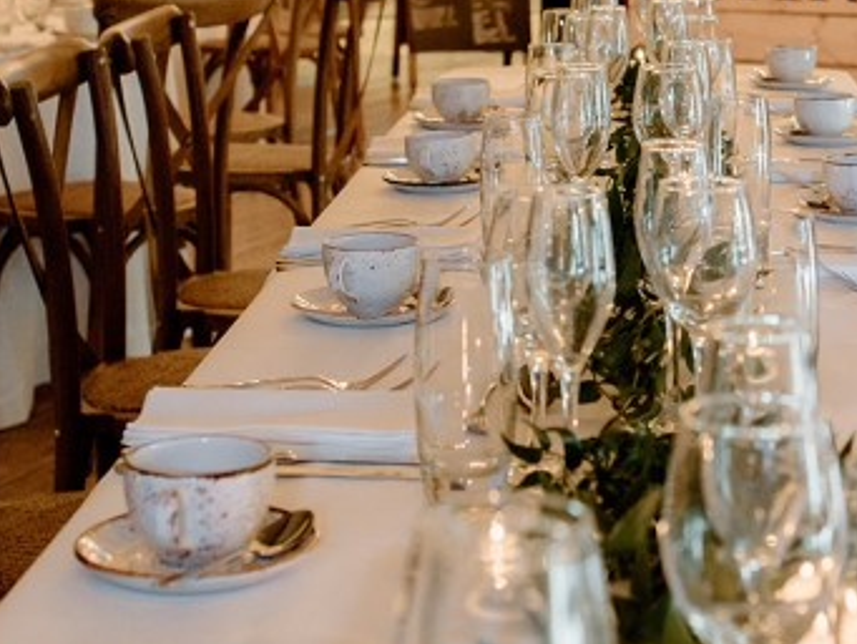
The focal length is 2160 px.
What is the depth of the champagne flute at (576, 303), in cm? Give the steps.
Opposite edges: (569, 181), (569, 428)
True span ~ 18.1 cm
Apparent span = 428 - 181 = 247 px
Distance from the camera = focal length * true span / apparent span = 2160 * 18.1 / 247 = 158.3 cm
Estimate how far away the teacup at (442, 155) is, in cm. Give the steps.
Opposite edges: (404, 153), (480, 153)
True span ~ 10.8 cm
Apparent span = 480 - 404 = 76 px
Distance from the camera = focal length * true span / apparent span = 2160 * 10.8 / 76 = 306.9 cm
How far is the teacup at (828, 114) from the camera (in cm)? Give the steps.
Opposite edges: (794, 112), (855, 112)
True span ~ 9.9 cm
Apparent span = 855 - 794 = 61 px
Distance from the camera = focal length * true span / apparent span = 2160 * 9.9 / 61 = 350.6 cm
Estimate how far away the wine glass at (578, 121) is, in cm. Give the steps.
Opposite edges: (576, 62), (580, 179)
True span ~ 13.1 cm
Apparent span = sqrt((580 - 576)**2 + (179 - 62)**2) = 117 px
Distance from the camera = focal length * true span / apparent span = 2160 * 13.1 / 117 = 241.8 cm
